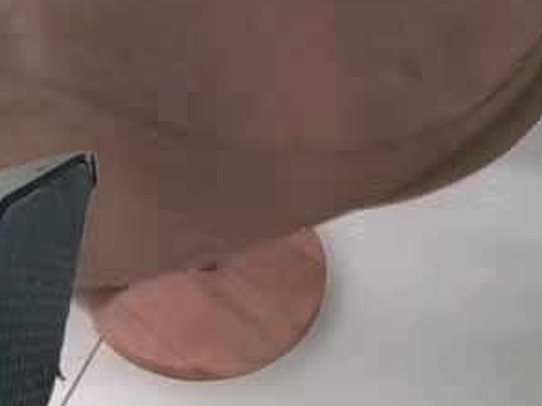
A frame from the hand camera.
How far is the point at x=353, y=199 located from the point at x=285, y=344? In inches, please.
It comes to 6.0 in.

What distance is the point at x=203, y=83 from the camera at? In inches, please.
The depth is 9.0 in.

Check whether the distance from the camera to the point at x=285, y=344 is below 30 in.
yes

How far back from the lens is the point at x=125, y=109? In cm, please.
Maybe 23.0 cm.

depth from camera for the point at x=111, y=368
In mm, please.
I'd estimate 372 mm.

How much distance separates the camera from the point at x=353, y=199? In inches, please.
That's 9.6 in.

